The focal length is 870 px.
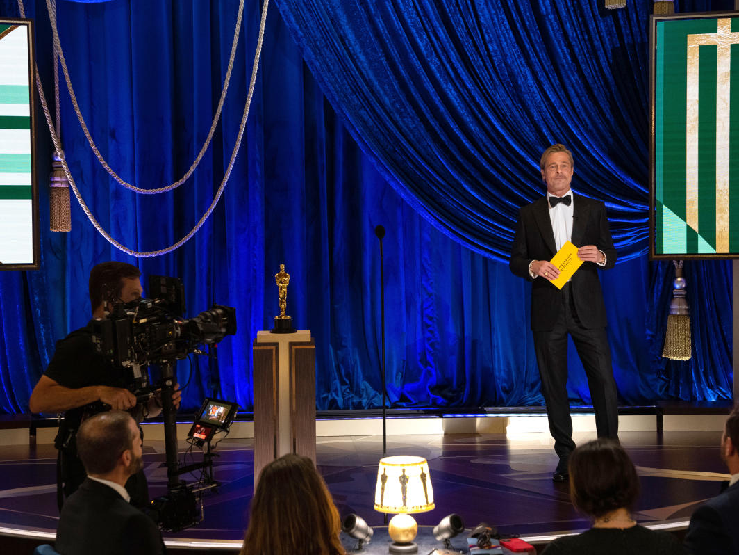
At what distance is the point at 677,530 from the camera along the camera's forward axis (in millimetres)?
3393

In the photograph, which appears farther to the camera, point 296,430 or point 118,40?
point 118,40

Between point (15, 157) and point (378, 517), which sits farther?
point (15, 157)

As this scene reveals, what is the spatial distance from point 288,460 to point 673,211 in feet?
12.3

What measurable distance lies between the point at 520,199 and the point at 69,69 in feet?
9.84

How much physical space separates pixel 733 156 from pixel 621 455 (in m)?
3.56

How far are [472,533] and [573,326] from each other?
4.80ft

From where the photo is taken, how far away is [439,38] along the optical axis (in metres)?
5.46

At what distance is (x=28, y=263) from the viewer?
5.05 metres

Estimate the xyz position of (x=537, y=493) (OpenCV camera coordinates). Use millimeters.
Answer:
(764, 979, 3950)

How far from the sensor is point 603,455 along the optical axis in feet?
6.62

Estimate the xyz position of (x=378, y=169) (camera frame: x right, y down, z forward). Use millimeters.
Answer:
(60, -686, 5536)

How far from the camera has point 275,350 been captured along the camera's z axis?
3.99m

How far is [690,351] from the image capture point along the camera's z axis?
5345 millimetres

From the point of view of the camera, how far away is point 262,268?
18.5ft

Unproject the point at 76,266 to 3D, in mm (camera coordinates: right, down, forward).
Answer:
(-1908, -75, 5697)

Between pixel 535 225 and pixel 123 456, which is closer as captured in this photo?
pixel 123 456

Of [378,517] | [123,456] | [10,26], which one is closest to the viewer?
[123,456]

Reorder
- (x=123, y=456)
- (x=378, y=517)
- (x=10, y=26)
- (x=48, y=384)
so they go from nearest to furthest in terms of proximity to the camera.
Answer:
(x=123, y=456) < (x=48, y=384) < (x=378, y=517) < (x=10, y=26)

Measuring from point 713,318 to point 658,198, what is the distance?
1.06 meters

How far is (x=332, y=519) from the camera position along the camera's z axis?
196cm

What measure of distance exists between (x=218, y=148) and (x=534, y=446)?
9.00 feet

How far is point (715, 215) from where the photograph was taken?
5061mm
